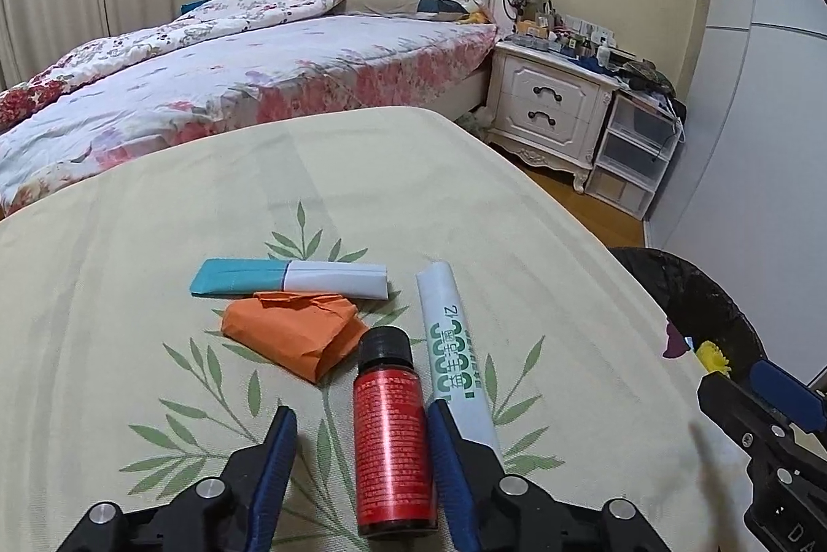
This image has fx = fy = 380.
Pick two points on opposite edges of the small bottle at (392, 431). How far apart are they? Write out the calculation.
Actual size ≈ 2.1 cm
Opposite edges: (354, 433), (425, 431)
Apparent size = √((425 - 354)² + (433 - 431)²) = 71 px
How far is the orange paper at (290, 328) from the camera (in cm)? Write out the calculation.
Actual size ≈ 3.0 cm
Opposite edges: (273, 361), (310, 293)
Apparent size = √((310 - 273)² + (361 - 293)²) = 77 px
Distance from the camera = focal length × actual size / apparent size = 380 × 3.0 / 77 = 14.8 cm
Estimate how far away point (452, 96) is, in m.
1.086
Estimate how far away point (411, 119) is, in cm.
29.8
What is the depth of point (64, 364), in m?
0.141
